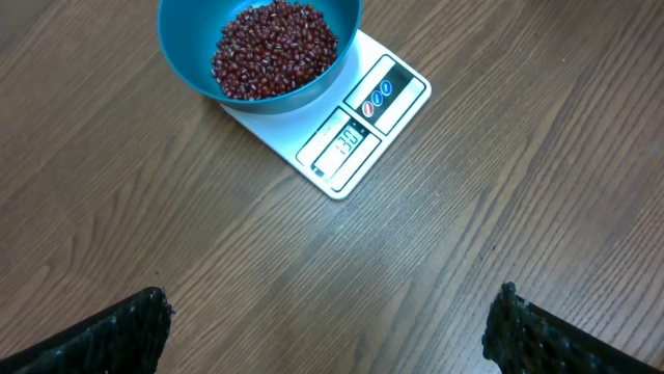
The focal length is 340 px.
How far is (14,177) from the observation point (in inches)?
14.52

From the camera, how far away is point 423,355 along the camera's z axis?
300 mm

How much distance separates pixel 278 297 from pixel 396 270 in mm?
115

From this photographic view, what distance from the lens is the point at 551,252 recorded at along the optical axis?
1.017ft

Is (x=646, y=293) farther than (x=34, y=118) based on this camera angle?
No

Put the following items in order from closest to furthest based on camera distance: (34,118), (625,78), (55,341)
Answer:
(55,341) < (625,78) < (34,118)

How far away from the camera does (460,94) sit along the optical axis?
0.35 meters

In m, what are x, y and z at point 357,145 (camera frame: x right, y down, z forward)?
(0.023, -0.041, 0.327)

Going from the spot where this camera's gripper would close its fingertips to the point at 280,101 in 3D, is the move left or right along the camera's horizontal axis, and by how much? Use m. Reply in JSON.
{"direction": "left", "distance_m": 0.039}

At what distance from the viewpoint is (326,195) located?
336 millimetres

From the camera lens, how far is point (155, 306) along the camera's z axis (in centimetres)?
8.9

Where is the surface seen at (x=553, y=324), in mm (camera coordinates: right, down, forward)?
(47, 29, 71)

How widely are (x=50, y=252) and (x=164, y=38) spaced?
258mm

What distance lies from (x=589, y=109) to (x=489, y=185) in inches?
5.12

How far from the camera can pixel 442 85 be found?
0.35 meters

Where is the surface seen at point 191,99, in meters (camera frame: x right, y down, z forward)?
(-0.157, -0.098, 0.371)

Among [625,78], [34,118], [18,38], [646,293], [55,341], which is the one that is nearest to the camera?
[55,341]

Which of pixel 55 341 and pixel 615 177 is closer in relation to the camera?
pixel 55 341

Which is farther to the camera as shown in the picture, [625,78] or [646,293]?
[625,78]

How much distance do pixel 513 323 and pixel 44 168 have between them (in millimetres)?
466

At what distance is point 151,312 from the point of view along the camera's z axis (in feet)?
0.29

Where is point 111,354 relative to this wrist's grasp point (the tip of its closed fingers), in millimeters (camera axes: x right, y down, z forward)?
(-48, 3, -22)

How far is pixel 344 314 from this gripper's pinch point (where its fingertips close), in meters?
0.23

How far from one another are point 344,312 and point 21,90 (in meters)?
0.45

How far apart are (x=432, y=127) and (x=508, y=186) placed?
0.09m

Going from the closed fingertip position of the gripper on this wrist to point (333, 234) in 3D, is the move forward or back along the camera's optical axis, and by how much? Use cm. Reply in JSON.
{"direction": "forward", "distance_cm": 23.3}

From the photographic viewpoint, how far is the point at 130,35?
15.54 inches
